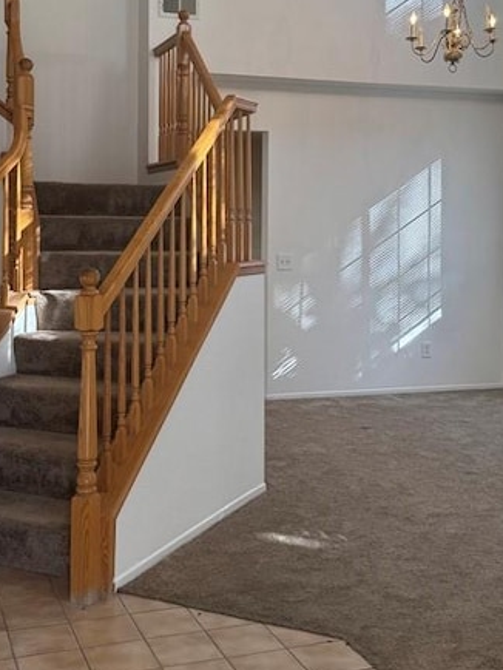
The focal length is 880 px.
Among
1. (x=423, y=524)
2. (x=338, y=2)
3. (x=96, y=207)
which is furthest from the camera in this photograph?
(x=338, y=2)

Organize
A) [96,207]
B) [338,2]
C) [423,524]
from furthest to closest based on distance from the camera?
[338,2]
[96,207]
[423,524]

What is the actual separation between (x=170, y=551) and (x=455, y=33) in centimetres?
374

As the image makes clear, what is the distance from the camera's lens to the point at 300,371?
7.70m

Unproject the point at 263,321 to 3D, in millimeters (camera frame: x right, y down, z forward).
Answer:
(62, -79, 4876)

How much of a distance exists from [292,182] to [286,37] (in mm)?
1227

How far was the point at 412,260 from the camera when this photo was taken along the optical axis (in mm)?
7981

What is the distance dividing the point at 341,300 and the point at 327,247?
48 centimetres

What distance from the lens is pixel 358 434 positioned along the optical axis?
6.42 m

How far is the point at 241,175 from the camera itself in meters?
4.67

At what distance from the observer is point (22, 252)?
4.80m

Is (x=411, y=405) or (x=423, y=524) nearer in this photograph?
(x=423, y=524)

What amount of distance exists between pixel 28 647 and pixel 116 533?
0.57m

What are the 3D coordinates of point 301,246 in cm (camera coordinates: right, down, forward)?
(43, -77, 756)

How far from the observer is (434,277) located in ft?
26.6

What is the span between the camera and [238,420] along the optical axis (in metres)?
4.67

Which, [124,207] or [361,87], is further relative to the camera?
[361,87]

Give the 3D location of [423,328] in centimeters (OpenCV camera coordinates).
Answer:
(156, -8, 811)

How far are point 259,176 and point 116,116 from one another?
1.38 meters

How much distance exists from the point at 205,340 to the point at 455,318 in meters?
4.51

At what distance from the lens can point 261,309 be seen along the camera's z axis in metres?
4.85

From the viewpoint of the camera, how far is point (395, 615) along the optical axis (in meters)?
3.52
